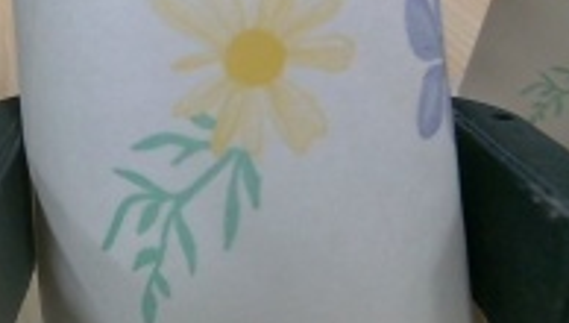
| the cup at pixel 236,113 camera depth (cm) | 6 |
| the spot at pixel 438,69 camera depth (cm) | 8 |
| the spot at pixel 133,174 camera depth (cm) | 7 |
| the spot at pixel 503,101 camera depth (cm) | 19 |
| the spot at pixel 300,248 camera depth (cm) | 7 |
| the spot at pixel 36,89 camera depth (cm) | 7 |
